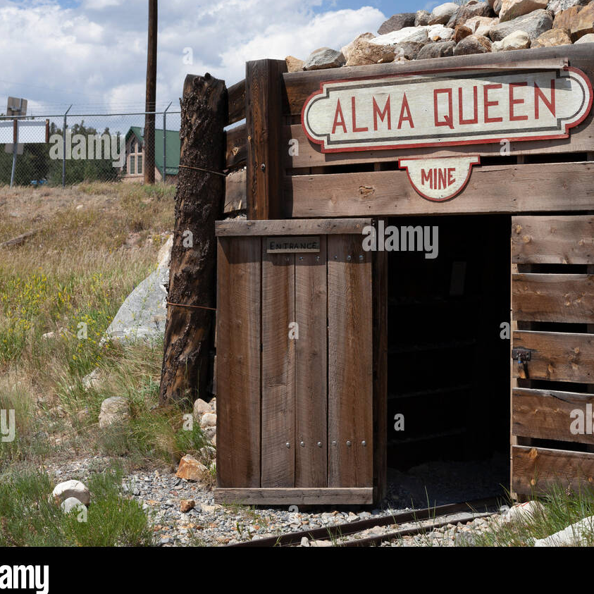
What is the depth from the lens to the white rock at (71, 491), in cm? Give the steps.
Edge pixels: (52, 492), (90, 494)
Actual size across the line of sight ≈ 28.7 cm
Apparent size = √((90 - 52)² + (494 - 492)²) = 38 px
Focal length ≈ 720 px
Distance = focal length × actual size / apparent size = 720 × 28.7 / 38 = 543.8 cm
